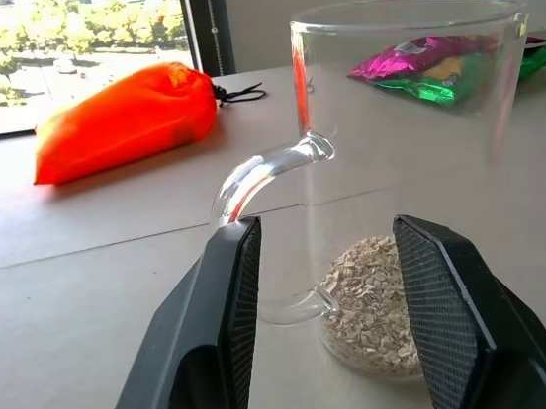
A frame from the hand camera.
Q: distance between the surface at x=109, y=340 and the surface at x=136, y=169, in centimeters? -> 18.6
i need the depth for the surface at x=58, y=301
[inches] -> 8.1
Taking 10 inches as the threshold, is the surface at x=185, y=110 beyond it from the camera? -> yes
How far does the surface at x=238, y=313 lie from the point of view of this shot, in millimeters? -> 66
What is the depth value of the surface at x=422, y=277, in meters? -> 0.080
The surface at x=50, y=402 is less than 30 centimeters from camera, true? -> yes
